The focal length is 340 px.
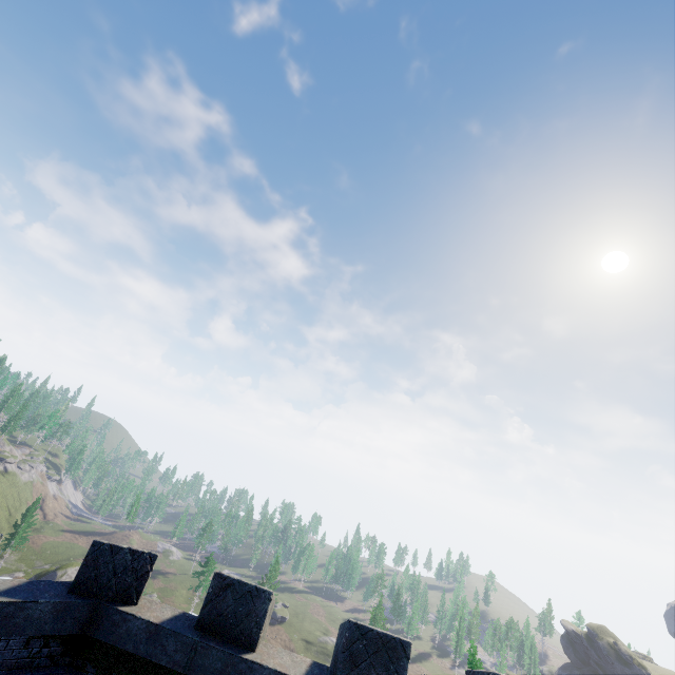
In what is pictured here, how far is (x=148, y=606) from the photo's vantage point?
7199mm

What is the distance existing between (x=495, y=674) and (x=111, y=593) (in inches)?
312

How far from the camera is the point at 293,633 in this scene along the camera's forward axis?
3056 inches

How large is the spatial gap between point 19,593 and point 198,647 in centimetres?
345

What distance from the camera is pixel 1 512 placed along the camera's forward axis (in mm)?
75438

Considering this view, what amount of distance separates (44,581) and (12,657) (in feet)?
3.90

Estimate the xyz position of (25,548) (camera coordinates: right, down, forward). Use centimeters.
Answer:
(-6747, 4578, 7306)

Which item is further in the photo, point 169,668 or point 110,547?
point 110,547

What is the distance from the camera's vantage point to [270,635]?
241ft

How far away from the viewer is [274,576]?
73250 millimetres

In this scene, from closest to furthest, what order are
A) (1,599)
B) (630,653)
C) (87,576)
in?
(1,599)
(87,576)
(630,653)

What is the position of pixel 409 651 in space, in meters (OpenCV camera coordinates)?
(1.45, 6.32, 6.79)

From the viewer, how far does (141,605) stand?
716 centimetres

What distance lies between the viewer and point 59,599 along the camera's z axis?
6.45 meters

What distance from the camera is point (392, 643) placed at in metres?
6.84

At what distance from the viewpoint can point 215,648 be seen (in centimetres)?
654

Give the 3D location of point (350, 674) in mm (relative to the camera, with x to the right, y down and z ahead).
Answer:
(259, 6630, 6641)

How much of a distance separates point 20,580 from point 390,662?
24.6 ft

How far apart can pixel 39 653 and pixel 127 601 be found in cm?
139

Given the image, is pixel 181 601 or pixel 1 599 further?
pixel 181 601

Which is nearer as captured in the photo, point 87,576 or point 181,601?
point 87,576

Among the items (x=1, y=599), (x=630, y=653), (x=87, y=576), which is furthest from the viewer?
(x=630, y=653)

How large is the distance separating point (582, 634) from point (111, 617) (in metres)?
112
